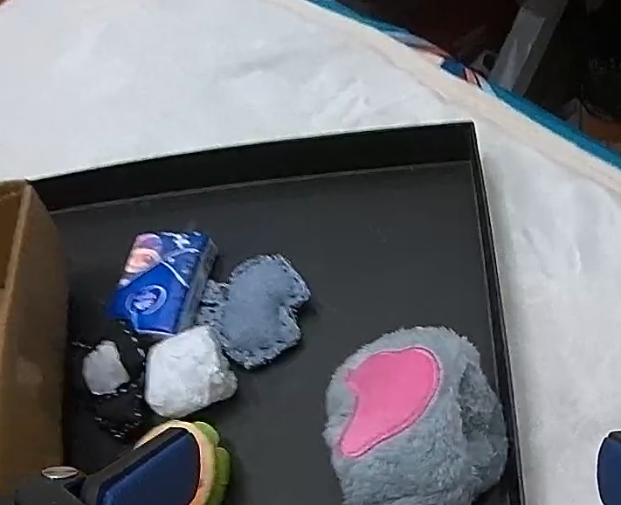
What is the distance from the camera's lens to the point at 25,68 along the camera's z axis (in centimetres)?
59.7

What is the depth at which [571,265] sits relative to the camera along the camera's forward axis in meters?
0.32

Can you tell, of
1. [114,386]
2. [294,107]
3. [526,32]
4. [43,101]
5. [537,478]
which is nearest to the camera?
[537,478]

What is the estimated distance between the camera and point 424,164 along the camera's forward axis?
38.0cm

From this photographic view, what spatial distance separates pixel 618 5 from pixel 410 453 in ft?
2.36

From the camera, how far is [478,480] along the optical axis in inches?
9.08

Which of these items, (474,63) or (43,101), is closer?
(43,101)

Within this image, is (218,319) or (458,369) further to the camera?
(218,319)

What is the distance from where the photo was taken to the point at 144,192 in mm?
417

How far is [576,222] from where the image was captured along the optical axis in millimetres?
329

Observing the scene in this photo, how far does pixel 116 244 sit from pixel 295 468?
0.19 metres

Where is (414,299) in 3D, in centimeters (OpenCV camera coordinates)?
(5.3, 2.4, 32.8)

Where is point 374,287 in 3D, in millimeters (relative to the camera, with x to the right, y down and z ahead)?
(33, 18, 339)

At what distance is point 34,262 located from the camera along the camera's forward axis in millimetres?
303

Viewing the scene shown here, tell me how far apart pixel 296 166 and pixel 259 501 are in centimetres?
19.9

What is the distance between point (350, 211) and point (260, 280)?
0.232ft

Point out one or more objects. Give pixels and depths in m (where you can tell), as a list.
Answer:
- black tray (496, 314): 0.295 m
- orange slice toy (208, 476)
- blue tissue pack (164, 284): 0.347 m

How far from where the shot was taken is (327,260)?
0.36 meters
